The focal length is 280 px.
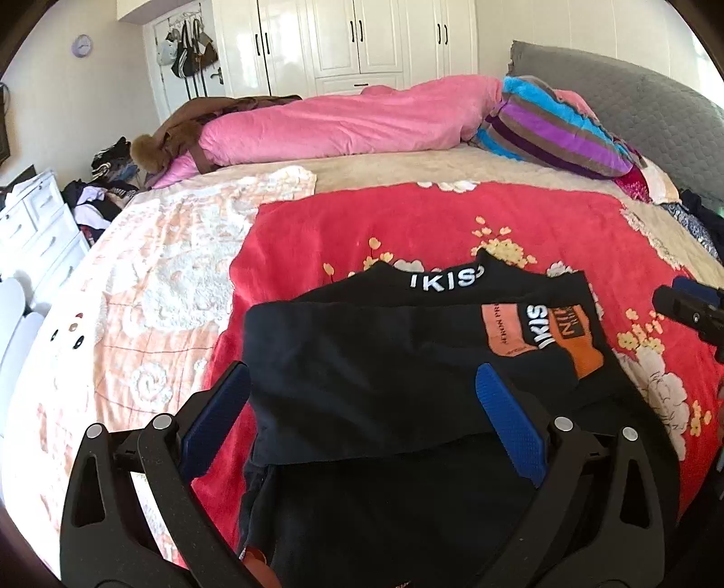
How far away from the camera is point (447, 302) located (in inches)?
11.13

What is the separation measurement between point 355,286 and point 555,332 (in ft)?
0.71

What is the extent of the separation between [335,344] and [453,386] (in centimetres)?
10.1

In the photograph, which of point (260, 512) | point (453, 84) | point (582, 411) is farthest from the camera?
point (453, 84)

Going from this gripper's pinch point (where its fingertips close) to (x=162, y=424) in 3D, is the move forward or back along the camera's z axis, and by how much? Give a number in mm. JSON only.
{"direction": "back", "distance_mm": 71}

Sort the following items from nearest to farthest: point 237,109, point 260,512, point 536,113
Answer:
point 260,512 → point 536,113 → point 237,109

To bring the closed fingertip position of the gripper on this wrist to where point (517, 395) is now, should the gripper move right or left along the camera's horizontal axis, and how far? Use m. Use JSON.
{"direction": "right", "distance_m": 0.053}

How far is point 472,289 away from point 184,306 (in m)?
0.36

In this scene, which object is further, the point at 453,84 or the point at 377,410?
the point at 453,84

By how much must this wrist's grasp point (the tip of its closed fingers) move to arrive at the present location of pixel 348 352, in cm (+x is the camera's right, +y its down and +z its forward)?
(-1.0, 1.7, 8.7)

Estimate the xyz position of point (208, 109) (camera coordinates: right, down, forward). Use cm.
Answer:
(-52.2, -61.2, 70.1)

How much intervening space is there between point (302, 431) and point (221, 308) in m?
0.21

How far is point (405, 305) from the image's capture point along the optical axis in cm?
28.0

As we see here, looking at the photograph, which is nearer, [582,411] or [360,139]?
[582,411]

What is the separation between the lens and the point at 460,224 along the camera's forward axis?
1.316 feet

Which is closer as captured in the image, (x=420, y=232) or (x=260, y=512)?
(x=260, y=512)

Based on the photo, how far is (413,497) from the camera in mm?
149

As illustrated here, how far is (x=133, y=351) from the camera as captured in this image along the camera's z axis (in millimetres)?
266

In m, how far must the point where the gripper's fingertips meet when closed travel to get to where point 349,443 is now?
0.08

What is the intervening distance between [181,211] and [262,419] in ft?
1.91

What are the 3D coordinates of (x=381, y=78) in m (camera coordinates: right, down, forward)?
(0.175, -1.872, 1.963)

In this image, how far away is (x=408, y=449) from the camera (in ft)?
0.56

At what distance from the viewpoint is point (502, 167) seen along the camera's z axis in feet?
2.06

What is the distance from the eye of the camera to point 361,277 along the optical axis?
0.30 m

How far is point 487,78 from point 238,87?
214.9 cm

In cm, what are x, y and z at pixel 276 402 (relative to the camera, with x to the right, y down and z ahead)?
(-6.4, 8.6, 19.0)

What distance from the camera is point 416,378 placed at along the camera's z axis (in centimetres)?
20.9
